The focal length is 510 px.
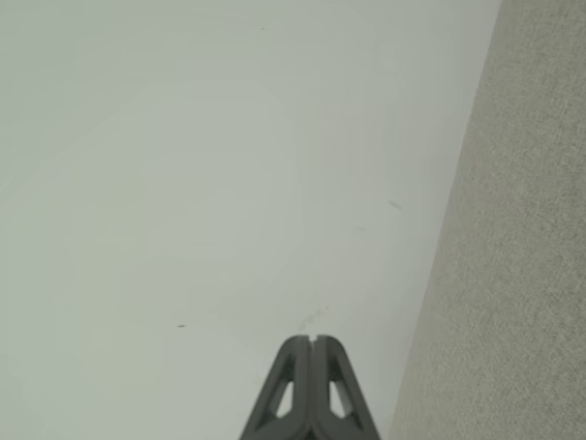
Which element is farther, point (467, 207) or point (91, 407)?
point (91, 407)

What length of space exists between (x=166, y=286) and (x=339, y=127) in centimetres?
28.2

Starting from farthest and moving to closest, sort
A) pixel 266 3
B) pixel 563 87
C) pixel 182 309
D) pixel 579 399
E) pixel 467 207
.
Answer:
pixel 182 309 > pixel 266 3 > pixel 467 207 > pixel 563 87 > pixel 579 399

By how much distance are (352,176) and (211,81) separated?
178 mm

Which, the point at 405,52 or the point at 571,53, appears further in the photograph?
the point at 405,52

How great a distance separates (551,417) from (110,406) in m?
0.600

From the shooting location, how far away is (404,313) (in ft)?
2.069

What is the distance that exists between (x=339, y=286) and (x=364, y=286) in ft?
0.101

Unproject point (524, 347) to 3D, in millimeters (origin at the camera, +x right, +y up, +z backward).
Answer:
(116, -62, -243)

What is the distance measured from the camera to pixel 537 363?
0.748ft

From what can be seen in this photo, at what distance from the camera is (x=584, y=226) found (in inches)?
8.36

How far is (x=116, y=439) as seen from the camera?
25.80 inches

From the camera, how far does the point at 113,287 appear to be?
643 mm

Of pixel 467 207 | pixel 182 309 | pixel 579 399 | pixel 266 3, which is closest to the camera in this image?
pixel 579 399

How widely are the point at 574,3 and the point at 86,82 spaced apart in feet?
1.549

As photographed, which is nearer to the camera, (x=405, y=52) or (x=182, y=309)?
(x=405, y=52)

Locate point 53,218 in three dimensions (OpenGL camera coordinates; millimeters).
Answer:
(-280, -1, -620)

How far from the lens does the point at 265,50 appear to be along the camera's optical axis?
0.556 metres

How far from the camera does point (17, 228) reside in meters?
0.624

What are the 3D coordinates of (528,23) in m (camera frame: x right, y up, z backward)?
(0.135, 0.111, -0.310)

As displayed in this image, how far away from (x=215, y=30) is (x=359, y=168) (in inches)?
7.83

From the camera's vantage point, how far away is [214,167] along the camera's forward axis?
594 millimetres

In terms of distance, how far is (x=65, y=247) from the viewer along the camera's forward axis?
0.630 m
